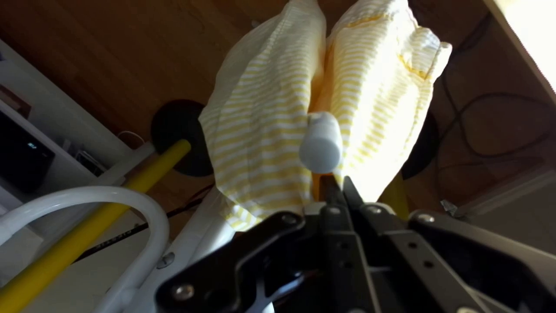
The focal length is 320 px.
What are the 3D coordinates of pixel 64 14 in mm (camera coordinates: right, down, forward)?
(-837, -560, 1237)

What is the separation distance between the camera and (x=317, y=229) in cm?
12.3

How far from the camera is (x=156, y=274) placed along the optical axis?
0.673ft

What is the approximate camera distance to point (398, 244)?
98 millimetres

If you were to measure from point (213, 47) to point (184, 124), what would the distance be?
354mm

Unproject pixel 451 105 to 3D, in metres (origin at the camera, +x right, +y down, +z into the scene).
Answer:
(0.581, -0.179, 1.080)

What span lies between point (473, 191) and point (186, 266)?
127.1 cm

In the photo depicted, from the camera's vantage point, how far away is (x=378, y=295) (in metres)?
0.084

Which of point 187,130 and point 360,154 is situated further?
point 187,130

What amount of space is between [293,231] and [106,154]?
4.662 feet

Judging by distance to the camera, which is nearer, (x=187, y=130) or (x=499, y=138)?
(x=499, y=138)

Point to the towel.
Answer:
(264, 131)

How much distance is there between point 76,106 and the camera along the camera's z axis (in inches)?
51.28

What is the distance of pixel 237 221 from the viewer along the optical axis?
8.66 inches

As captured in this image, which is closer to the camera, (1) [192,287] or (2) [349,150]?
(1) [192,287]

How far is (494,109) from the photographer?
1.054 metres

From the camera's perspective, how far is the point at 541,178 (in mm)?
1094

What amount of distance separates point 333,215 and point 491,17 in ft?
3.602
